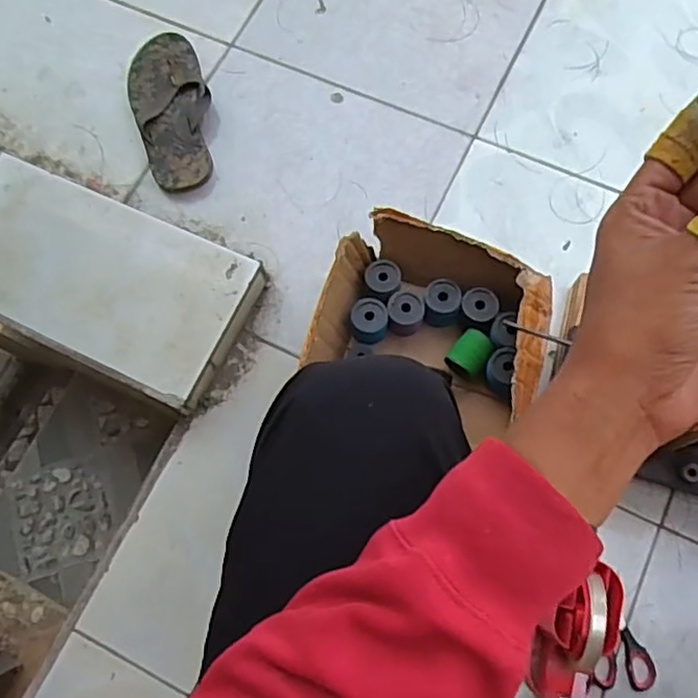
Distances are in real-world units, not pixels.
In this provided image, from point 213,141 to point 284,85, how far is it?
0.453ft

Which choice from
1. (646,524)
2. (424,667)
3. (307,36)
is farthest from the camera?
(307,36)

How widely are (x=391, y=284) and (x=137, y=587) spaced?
0.467 metres

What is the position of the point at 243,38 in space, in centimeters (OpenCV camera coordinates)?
(-16.2, -47.9, 98.6)

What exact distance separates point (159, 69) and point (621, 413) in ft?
2.921

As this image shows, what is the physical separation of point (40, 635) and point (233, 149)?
0.726 meters

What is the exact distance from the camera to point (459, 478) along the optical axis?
312 millimetres

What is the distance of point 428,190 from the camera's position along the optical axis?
0.889 meters

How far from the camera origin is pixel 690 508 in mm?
750

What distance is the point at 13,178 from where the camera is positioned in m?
0.868

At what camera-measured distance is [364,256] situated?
78.6 cm

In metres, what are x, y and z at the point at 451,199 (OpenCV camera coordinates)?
(0.142, -0.207, 0.883)

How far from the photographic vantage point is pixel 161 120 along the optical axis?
91.6cm

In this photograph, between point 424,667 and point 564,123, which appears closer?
point 424,667

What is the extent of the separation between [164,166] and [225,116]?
12.5 centimetres

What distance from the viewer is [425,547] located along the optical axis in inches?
11.54

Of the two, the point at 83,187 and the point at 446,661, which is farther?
the point at 83,187

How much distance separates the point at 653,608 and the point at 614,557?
66 millimetres

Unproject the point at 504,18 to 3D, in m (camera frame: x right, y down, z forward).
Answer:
(0.237, -0.505, 0.977)

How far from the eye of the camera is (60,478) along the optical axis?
948 millimetres

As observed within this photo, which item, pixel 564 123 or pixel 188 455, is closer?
pixel 188 455

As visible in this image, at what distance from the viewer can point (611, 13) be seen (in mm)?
978

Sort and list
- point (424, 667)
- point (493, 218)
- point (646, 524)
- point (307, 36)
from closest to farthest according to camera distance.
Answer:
point (424, 667)
point (646, 524)
point (493, 218)
point (307, 36)
